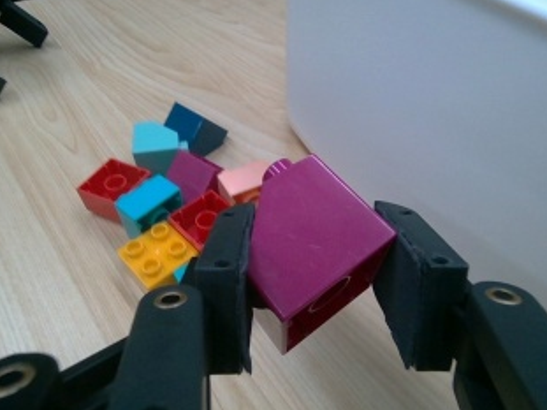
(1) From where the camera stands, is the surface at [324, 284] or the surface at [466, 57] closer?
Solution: the surface at [324, 284]
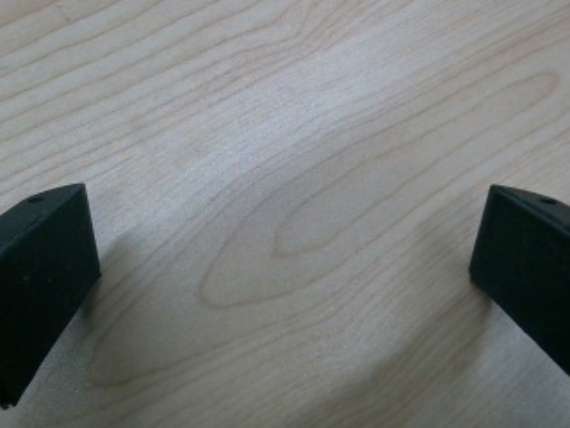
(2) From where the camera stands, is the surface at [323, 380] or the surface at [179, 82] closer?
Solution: the surface at [323, 380]
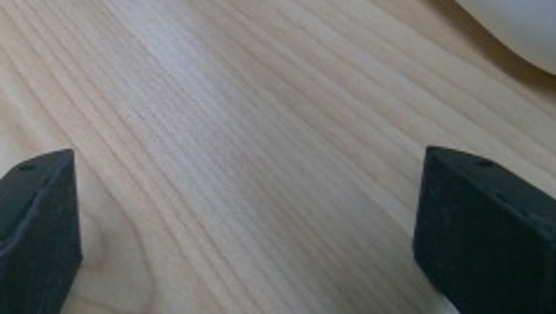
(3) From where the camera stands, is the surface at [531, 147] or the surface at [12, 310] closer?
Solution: the surface at [12, 310]
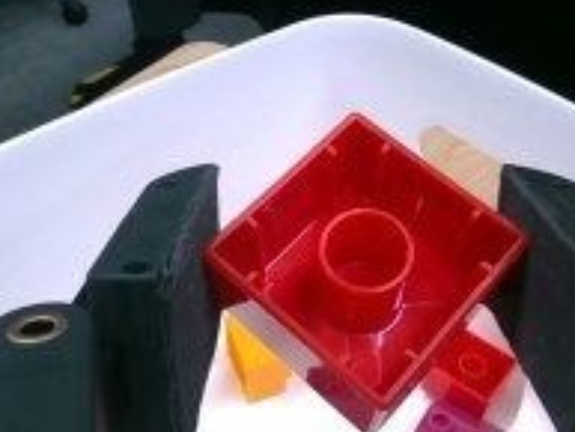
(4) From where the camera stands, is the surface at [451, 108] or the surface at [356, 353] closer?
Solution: the surface at [356, 353]
